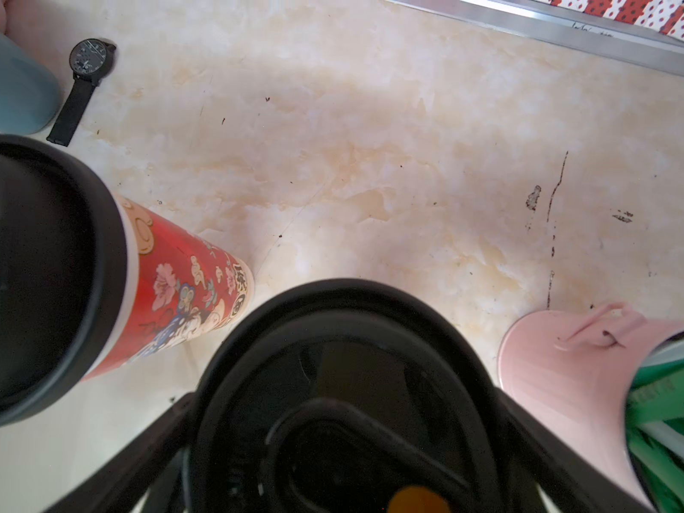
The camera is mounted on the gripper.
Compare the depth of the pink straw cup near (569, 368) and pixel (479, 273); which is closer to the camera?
the pink straw cup near (569, 368)
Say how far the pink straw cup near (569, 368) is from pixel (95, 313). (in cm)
~22.3 centimeters
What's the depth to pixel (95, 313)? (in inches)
~3.4 inches
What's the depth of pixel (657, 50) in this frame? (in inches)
~11.1 inches
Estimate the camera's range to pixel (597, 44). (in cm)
~28.3 centimeters
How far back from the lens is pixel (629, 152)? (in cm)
~26.0 centimeters
